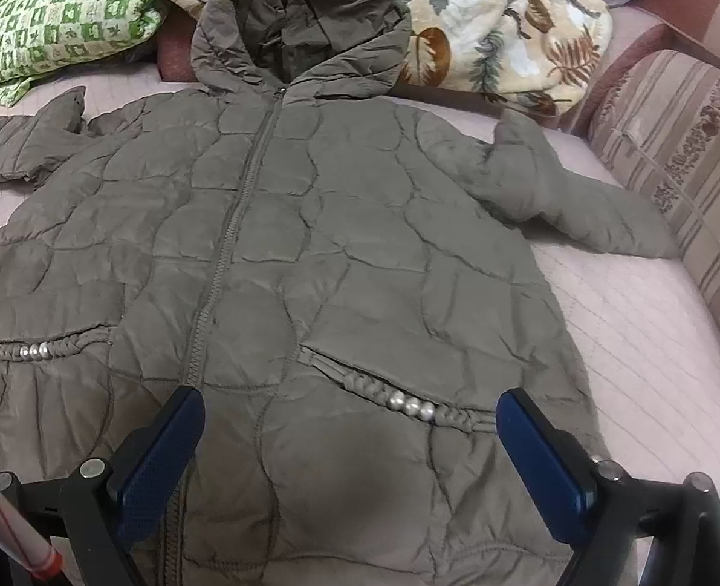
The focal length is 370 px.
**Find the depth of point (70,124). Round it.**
Close to 30 cm.

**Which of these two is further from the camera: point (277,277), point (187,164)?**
Point (187,164) is further away.

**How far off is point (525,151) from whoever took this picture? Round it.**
Close to 34 cm.

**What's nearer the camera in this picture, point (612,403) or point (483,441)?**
Point (483,441), it seems.

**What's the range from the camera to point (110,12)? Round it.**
The camera is 35 cm from point (110,12).

